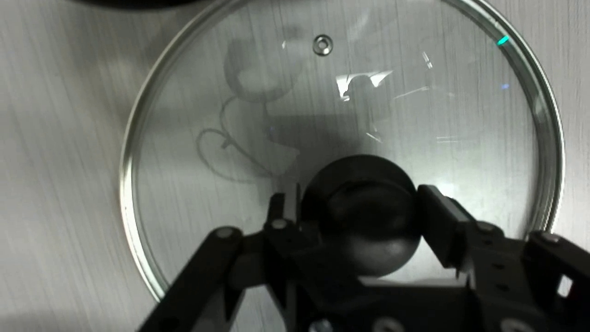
What's the z-distance of the point at column 79, row 265 from the camera?
19.8 centimeters.

Is it the case that the point at column 331, row 242 lies farther from the camera than the point at column 67, row 118?
No.

How much more remote from the camera is the point at column 79, row 318 than the point at column 351, row 193?
5.7 centimeters.

